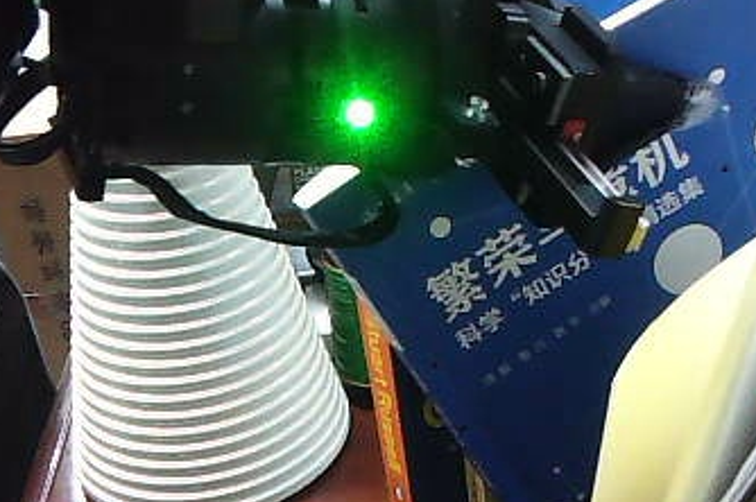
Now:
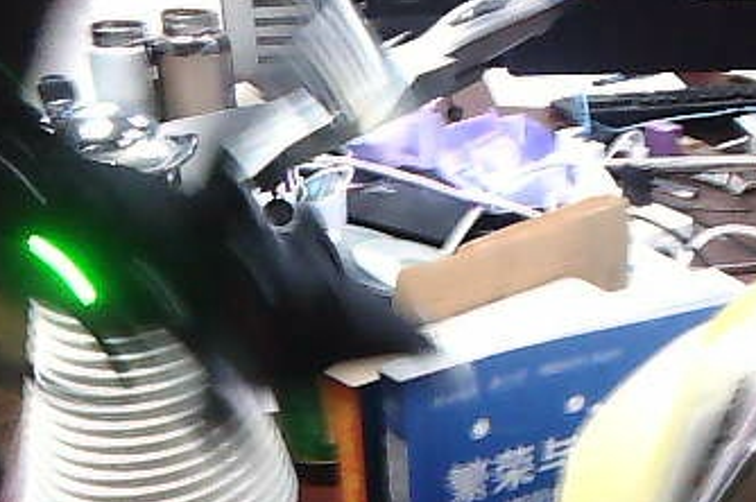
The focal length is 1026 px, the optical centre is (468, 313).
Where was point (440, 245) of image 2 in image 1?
hidden
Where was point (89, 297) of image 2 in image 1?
moved
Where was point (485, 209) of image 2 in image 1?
hidden
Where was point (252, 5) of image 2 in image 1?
out of view
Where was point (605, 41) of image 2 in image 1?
out of view
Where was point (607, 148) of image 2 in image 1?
hidden
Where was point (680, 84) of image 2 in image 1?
out of view
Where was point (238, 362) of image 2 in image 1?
moved
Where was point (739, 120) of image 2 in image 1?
out of view
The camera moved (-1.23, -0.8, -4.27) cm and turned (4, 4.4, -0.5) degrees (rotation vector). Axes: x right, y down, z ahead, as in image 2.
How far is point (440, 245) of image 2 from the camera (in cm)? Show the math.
Match in image 1: hidden, so can't triangulate
Estimated depth ≈ 96.6 cm
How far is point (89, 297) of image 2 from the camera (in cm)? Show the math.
Match in image 1: it moved, so can't triangulate
Estimated depth ≈ 30.0 cm
